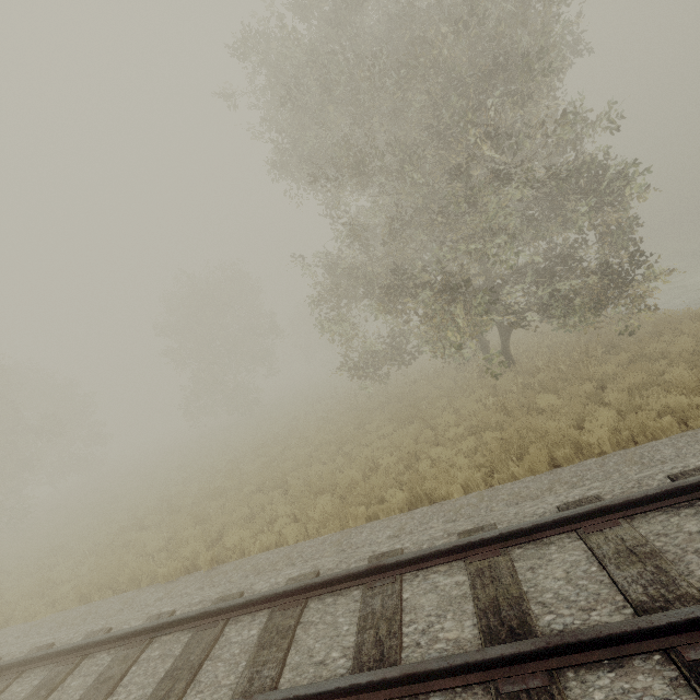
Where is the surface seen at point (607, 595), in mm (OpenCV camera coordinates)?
(2487, 2371, 3379)

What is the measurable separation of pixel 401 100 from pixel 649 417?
9746 millimetres

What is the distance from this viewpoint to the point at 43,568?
12.5 meters

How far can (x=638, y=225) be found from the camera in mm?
10961

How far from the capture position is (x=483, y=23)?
8.32 meters

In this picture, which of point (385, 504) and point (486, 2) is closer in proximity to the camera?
point (385, 504)

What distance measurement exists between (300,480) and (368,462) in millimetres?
2599

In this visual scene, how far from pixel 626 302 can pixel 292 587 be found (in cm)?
1117

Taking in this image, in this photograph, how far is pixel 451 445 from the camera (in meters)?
9.34

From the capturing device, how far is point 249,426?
28422 mm

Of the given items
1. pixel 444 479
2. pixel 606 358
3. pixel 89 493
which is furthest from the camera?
pixel 89 493

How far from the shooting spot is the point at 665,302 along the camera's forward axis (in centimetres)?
1645

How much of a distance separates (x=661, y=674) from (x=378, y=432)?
9827mm

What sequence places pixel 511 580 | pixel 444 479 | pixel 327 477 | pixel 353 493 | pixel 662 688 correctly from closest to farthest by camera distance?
1. pixel 662 688
2. pixel 511 580
3. pixel 444 479
4. pixel 353 493
5. pixel 327 477

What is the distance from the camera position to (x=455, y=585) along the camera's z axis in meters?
4.21

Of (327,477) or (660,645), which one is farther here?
(327,477)

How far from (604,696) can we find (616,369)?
899 cm

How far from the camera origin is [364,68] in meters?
11.0

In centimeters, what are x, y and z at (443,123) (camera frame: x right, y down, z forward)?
(256, -622, 959)

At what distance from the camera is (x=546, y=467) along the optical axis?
20.9 feet

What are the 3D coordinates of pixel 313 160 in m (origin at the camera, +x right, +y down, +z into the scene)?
(-1.37, -7.11, 13.12)

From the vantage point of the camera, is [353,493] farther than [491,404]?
No

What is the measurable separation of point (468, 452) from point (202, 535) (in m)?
7.32
